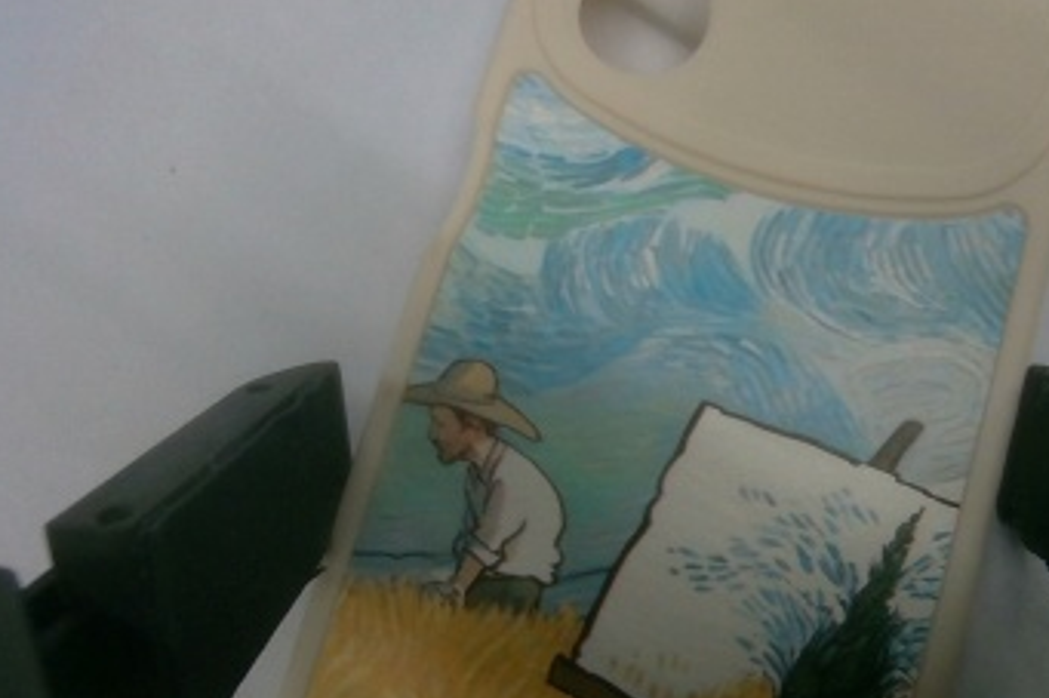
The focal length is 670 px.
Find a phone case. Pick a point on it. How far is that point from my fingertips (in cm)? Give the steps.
Where the fingertips would meet: pixel (664, 376), depth ≈ 11.2 cm
Phone case: pixel (678, 471), depth ≈ 7.7 cm
Forward = object depth - fingertip depth = 7.7 - 11.2 = -3.5 cm
Right of the fingertips ≈ -0.1 cm
Down from the fingertips ≈ 0.9 cm
Distance = √(forward² + right² + down²) = √((-3.5)² + (-0.1)² + 0.9²) = 3.6 cm
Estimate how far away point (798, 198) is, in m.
0.08
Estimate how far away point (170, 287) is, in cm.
10.5
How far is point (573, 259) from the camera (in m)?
0.08
